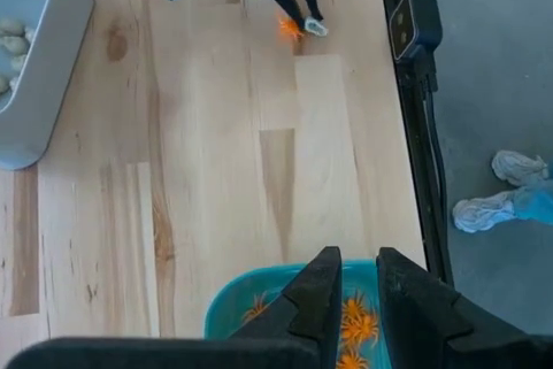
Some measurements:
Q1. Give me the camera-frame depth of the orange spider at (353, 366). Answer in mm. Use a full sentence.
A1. In camera coordinates, the orange spider at (353, 366) has a depth of 298 mm.

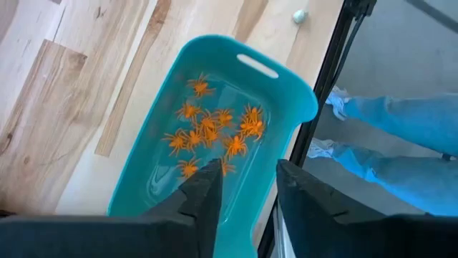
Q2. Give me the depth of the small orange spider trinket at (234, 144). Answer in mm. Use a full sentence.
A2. In camera coordinates, the small orange spider trinket at (234, 144) has a depth of 285 mm.

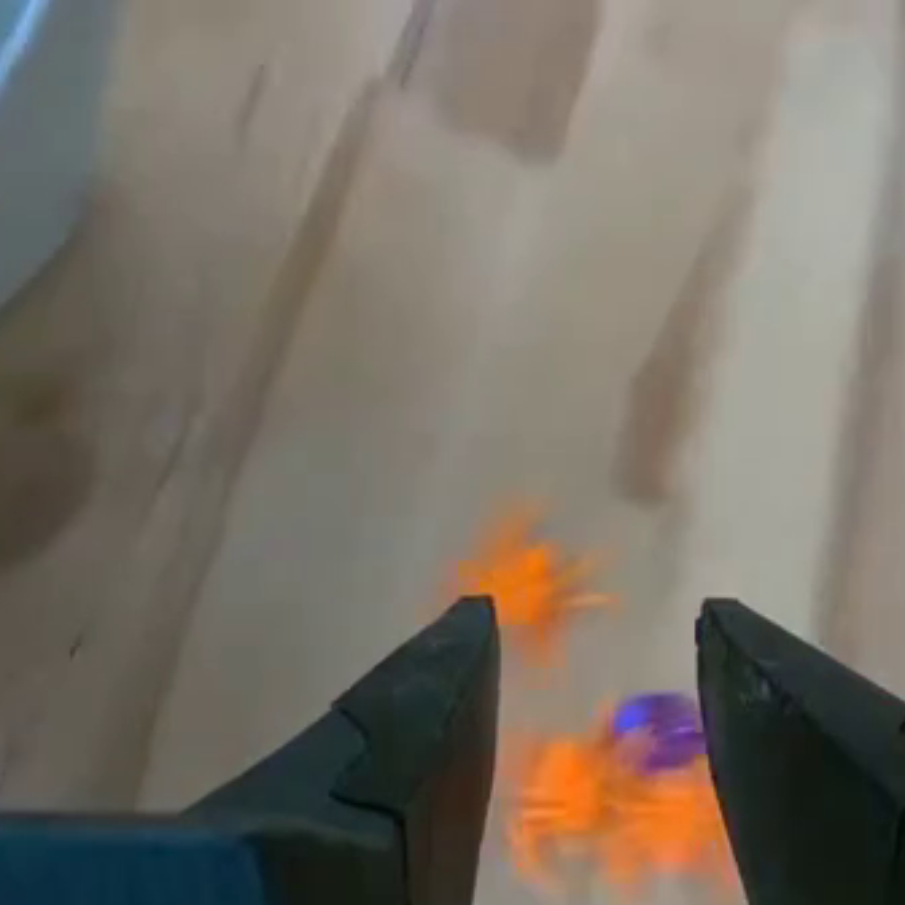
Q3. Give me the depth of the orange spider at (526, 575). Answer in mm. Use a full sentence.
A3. In camera coordinates, the orange spider at (526, 575) has a depth of 170 mm.

